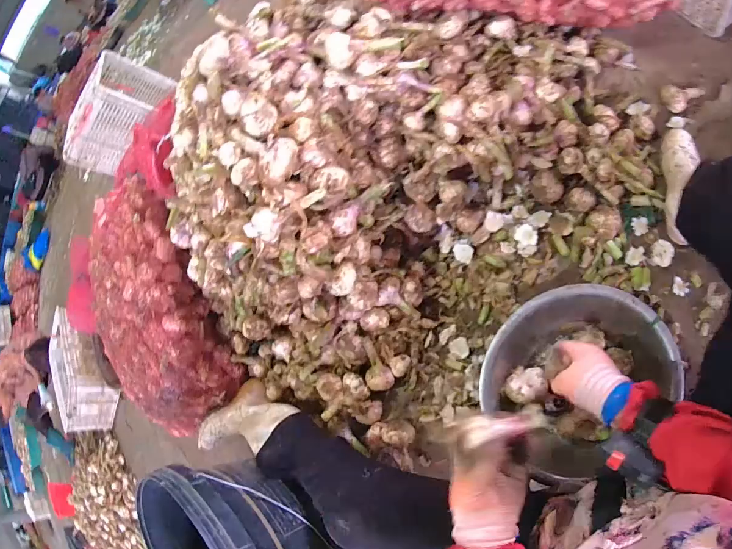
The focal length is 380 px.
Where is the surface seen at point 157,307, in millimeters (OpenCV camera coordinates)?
(-461, 61, 732)

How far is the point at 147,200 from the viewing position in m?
0.785

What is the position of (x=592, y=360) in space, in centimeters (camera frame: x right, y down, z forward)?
(25.6, 9.8, 36.8)

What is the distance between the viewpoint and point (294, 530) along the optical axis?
1.791 ft

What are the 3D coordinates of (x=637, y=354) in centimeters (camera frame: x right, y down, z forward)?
(45.9, 13.6, 51.5)

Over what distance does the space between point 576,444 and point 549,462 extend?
60 mm

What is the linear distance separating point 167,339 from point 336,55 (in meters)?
0.638

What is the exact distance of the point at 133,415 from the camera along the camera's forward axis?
134.3 centimetres

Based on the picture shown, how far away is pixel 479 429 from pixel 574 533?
161mm

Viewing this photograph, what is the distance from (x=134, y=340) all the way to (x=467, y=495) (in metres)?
0.774

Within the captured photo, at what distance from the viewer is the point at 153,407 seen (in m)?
0.813

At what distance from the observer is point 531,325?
22.12 inches

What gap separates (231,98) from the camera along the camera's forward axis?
520mm

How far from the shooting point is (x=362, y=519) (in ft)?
1.607

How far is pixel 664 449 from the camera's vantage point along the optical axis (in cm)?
24.4

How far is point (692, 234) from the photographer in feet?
1.376

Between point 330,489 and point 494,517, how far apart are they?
0.330 meters

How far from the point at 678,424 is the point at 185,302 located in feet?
2.866
